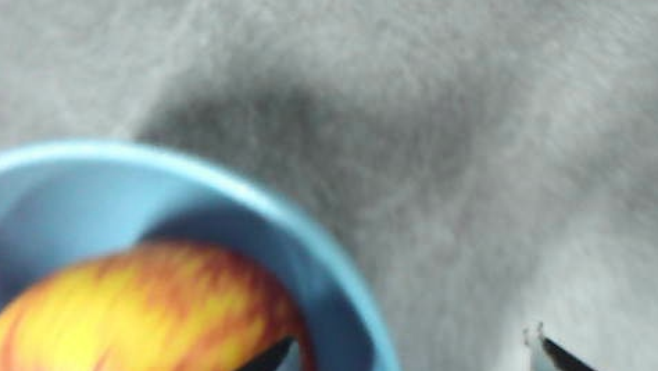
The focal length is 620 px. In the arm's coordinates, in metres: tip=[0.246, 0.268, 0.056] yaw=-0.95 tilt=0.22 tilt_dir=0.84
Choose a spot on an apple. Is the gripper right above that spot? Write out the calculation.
Apple: at (114, 341)
Spot straight below the gripper: (419, 352)
Offset right in the picture ≈ -0.057 m
Offset up in the picture ≈ 0.006 m
Picture right, in the arm's axes = (cos(yaw), sin(yaw)) = (cos(-0.95), sin(-0.95)) = (0.582, -0.813)
Picture up, in the arm's axes = (-sin(yaw), cos(yaw)) = (0.813, 0.582)
Move = offset right × picture right + offset up × picture up = -0.057 × (0.582, -0.813) + 0.006 × (0.813, 0.582) = (-0.028, 0.050) m
Target = tip + move = (0.246, 0.268) + (-0.028, 0.050) = (0.218, 0.318) m
Length of the move = √((-0.028)² + 0.050²) = 0.057 m
Lined up (within 0.02 m)? 0.057 ≥ 0.02, so no
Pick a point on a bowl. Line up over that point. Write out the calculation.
Bowl: at (56, 204)
Spot straight below the gripper: (419, 352)
Offset right in the picture ≈ -0.091 m
Offset up in the picture ≈ 0.027 m
Picture right, in the arm's axes = (cos(yaw), sin(yaw)) = (cos(-0.95), sin(-0.95)) = (0.582, -0.813)
Picture up, in the arm's axes = (-sin(yaw), cos(yaw)) = (0.813, 0.582)
Move = offset right × picture right + offset up × picture up = -0.091 × (0.582, -0.813) + 0.027 × (0.813, 0.582) = (-0.031, 0.090) m
Target = tip + move = (0.246, 0.268) + (-0.031, 0.090) = (0.215, 0.358) m
Length of the move = √((-0.031)² + 0.090²) = 0.095 m
Lined up before the move (within 0.02 m)? 0.095 ≥ 0.02, so no
